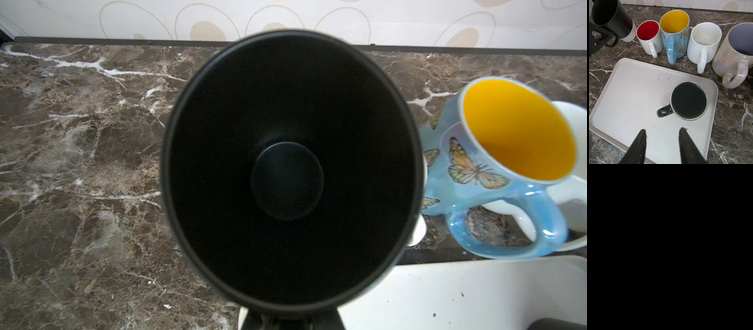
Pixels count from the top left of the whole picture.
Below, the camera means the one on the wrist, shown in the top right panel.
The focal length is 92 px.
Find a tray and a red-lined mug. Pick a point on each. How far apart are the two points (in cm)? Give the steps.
Tray: at (630, 92), depth ≈ 33.3 cm
Red-lined mug: at (650, 42), depth ≈ 30.2 cm
Difference across the image ≈ 17.3 cm
Depth difference = 33.3 - 30.2 = 3.1 cm
Distance = sqrt(difference across the image^2 + depth difference^2) = sqrt(17.3^2 + 3.1^2) = 17.6 cm
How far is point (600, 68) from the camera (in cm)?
39.9
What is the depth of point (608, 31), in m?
0.243
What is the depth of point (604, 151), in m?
0.288
